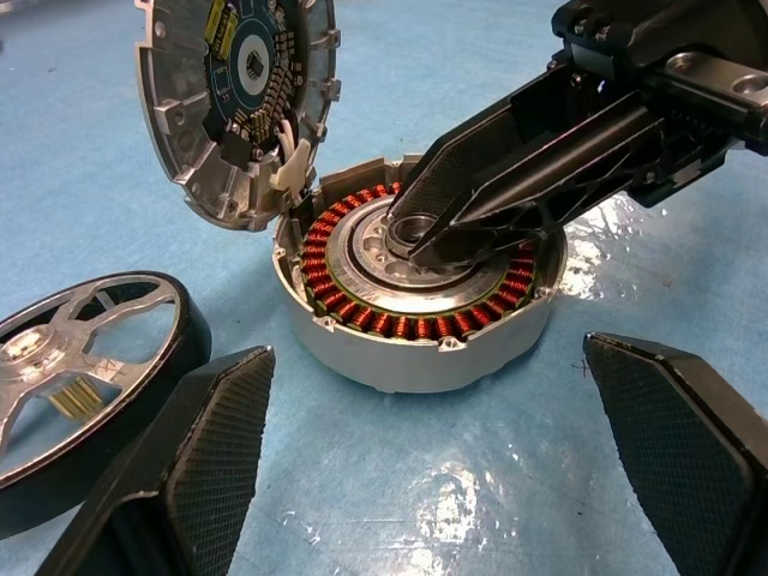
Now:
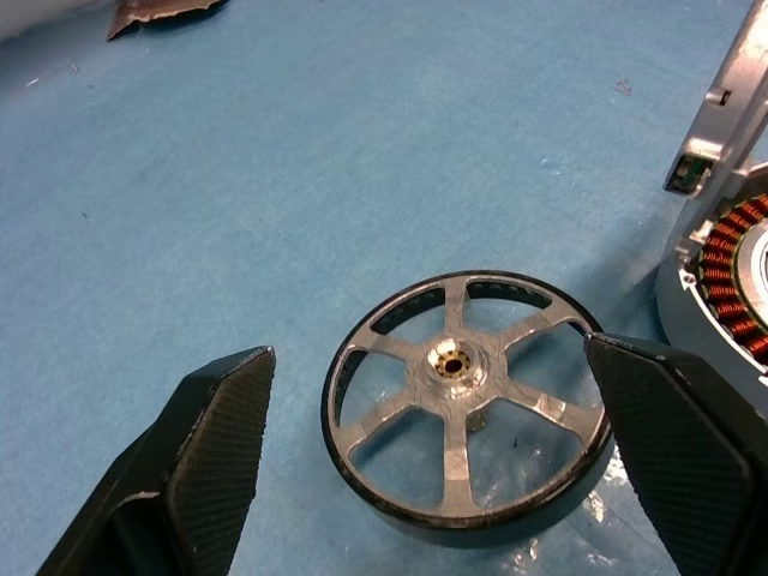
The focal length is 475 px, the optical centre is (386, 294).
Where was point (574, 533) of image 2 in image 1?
hidden
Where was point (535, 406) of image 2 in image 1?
[92, 371]
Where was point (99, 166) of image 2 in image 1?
out of view
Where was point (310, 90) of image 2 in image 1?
[13, 145]
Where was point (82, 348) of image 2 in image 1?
out of view
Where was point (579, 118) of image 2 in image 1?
hidden
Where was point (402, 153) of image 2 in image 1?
[92, 191]
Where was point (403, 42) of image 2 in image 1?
[123, 104]
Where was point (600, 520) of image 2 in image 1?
hidden
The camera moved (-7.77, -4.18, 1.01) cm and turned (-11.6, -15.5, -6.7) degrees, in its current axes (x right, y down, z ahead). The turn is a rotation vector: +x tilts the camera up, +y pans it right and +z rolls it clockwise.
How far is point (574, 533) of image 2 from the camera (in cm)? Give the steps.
Match in image 1: hidden, so can't triangulate
Depth by eye ≈ 13.2 cm
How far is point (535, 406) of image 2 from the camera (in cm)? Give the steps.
Match in image 1: (92, 371)
Lens distortion: small
Corrected for the turn = (92, 371) rotated by (11.6, 15.5, 6.7) degrees = (248, 247)
Shift in x = 248 - 535 = -287 px
Pixels from centre = 248 - 386 = -138 px
Depth = (focal length · move right - pixels from centre · move ahead) / shift = (475 · (-7.77) - (-138) · 1.01) / (-287) = (-3690.75 - (-139.38)) / (-287) = -3551.37 / (-287) = 12.4 cm
